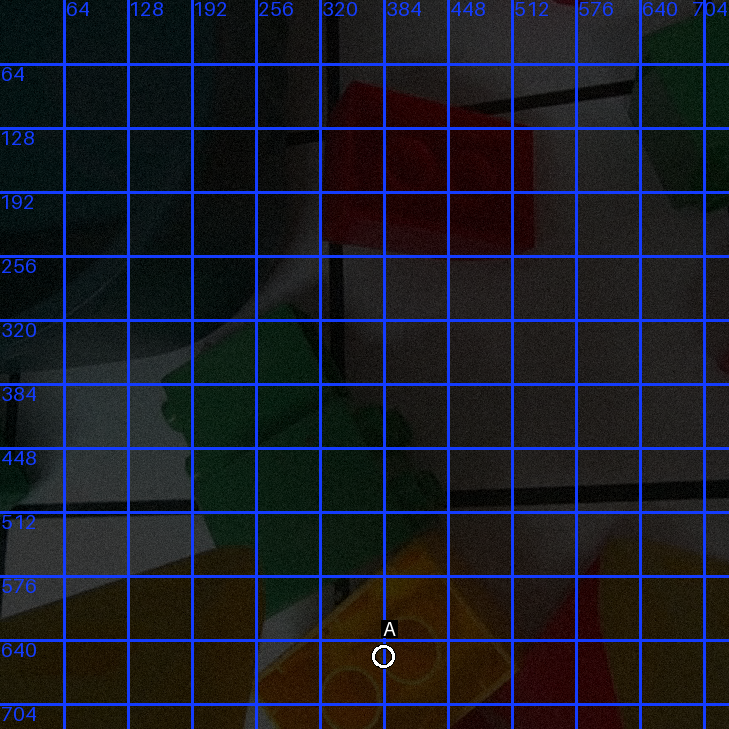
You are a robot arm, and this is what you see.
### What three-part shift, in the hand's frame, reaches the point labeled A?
left 8 millimetres / down 38 millimetres / forward 17 millimetres

